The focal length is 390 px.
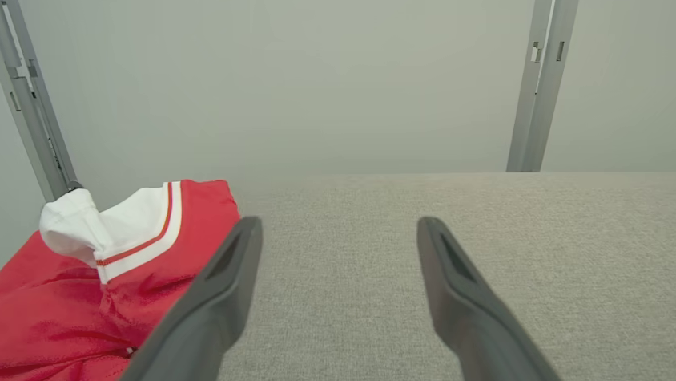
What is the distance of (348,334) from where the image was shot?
10.75 inches

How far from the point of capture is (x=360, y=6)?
716 mm

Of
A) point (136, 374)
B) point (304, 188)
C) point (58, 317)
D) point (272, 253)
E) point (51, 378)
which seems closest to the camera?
point (136, 374)

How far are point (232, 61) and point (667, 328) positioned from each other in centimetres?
73.9

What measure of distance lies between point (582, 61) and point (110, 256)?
83.7 centimetres

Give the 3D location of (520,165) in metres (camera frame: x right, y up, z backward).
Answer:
(0.382, 0.052, -0.839)

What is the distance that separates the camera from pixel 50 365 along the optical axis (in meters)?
0.224

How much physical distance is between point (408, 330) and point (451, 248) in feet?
0.658

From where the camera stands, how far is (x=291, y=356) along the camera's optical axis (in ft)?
0.846

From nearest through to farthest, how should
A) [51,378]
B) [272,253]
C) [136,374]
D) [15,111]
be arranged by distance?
1. [136,374]
2. [51,378]
3. [272,253]
4. [15,111]

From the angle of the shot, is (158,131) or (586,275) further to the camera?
(158,131)

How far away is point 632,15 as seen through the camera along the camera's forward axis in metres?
0.712

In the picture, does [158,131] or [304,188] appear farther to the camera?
[158,131]

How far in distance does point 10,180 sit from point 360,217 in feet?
2.120

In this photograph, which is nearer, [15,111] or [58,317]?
[58,317]

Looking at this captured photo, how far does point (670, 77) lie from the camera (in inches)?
29.65

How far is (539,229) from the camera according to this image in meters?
0.380

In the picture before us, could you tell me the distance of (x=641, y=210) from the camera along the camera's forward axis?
41.4 cm

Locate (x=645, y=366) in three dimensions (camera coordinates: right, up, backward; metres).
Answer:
(0.194, -0.111, -0.243)

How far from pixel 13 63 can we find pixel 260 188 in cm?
56.7

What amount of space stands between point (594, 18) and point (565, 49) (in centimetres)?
6.7

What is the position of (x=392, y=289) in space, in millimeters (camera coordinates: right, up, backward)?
(43, -79, -311)

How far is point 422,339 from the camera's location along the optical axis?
26.7 cm
